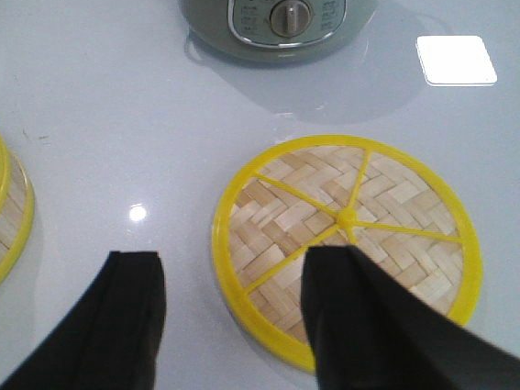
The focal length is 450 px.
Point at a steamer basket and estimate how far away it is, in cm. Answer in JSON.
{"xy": [1, 238], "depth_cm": 37.9}
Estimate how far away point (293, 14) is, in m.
0.45
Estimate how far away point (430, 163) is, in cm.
44.6
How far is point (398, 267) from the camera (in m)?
0.35
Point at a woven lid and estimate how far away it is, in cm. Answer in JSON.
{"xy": [316, 190], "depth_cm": 39.4}
